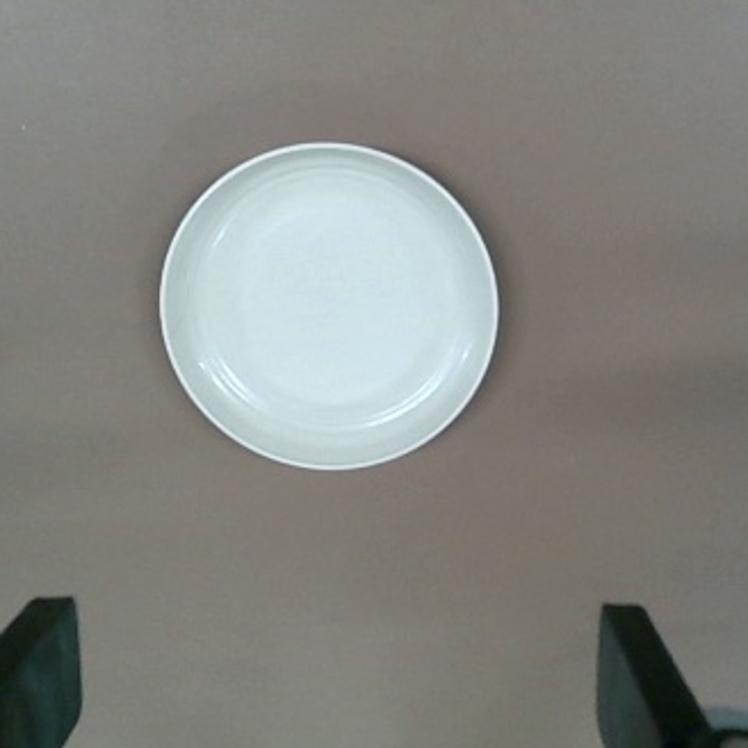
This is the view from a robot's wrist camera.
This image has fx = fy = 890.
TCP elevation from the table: 378 mm
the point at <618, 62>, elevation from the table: 0 mm
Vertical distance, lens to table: 522 mm
